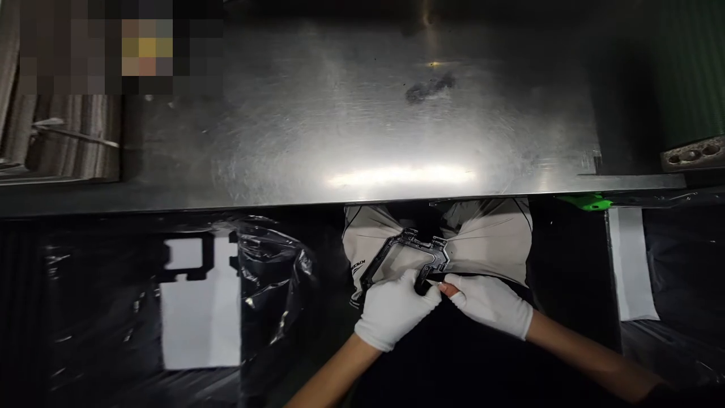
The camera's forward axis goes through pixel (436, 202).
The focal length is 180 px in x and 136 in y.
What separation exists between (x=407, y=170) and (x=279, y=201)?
19.6 centimetres

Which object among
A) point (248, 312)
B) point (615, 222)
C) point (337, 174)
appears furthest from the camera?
point (615, 222)

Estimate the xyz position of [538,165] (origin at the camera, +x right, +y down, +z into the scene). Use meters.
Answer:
(0.158, -0.076, 0.287)

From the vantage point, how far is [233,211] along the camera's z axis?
0.370 metres

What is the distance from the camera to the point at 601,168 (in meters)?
0.292

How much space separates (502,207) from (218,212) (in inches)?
23.25

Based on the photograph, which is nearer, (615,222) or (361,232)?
(361,232)

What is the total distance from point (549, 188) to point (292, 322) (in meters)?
0.586

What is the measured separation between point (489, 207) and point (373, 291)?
31.3 centimetres

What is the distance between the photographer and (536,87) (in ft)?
0.971

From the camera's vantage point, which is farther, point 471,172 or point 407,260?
point 407,260

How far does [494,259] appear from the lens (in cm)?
40.6

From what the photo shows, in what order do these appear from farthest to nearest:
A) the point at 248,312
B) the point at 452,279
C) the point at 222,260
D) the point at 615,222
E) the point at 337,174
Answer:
1. the point at 615,222
2. the point at 222,260
3. the point at 248,312
4. the point at 452,279
5. the point at 337,174

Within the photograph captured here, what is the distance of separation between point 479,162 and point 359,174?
7.16 inches

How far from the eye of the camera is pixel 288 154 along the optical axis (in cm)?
27.3

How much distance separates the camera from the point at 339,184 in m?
0.271

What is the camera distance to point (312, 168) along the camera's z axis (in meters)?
0.272

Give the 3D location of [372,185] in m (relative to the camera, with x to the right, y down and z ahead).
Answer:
(-0.094, -0.034, 0.273)

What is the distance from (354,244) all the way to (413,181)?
1.032 feet

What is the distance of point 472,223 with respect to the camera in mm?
443

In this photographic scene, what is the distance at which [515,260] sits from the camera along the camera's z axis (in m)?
0.410

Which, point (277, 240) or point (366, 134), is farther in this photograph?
point (277, 240)

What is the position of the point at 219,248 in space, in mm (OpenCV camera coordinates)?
(-587, 163, 499)
